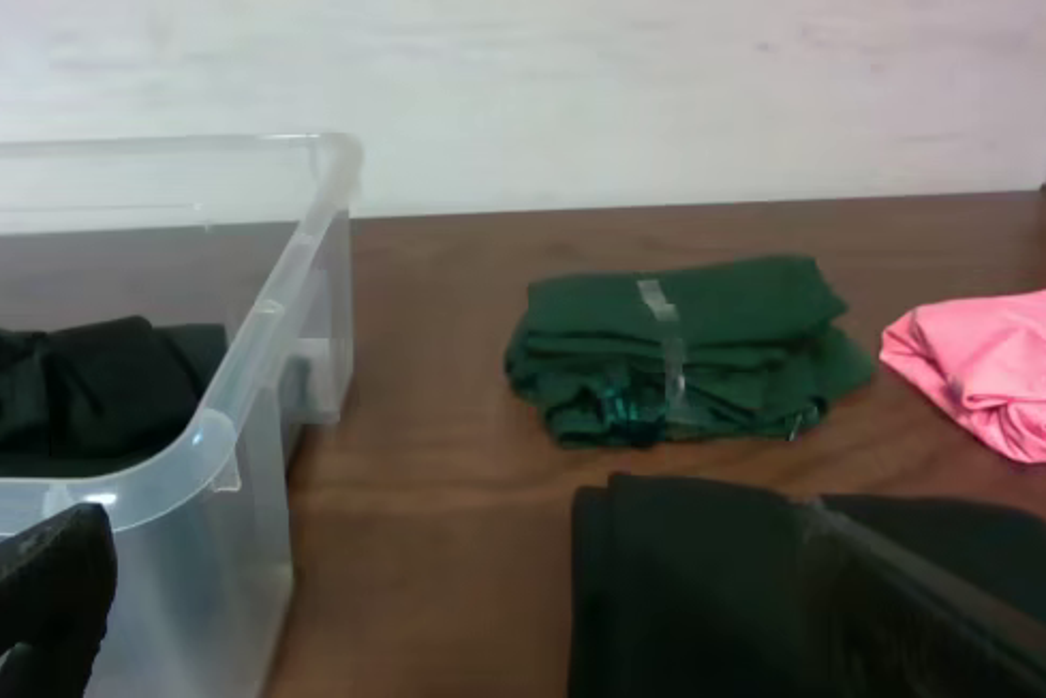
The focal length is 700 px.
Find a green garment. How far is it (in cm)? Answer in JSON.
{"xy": [771, 362], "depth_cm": 34.9}
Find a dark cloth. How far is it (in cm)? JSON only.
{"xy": [689, 621], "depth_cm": 24.3}
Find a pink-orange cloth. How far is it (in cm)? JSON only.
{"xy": [1023, 362], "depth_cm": 33.8}
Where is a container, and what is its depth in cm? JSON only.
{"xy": [182, 230], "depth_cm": 40.4}
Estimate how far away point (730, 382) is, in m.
0.34
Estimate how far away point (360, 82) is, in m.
0.57
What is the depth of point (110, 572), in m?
0.10
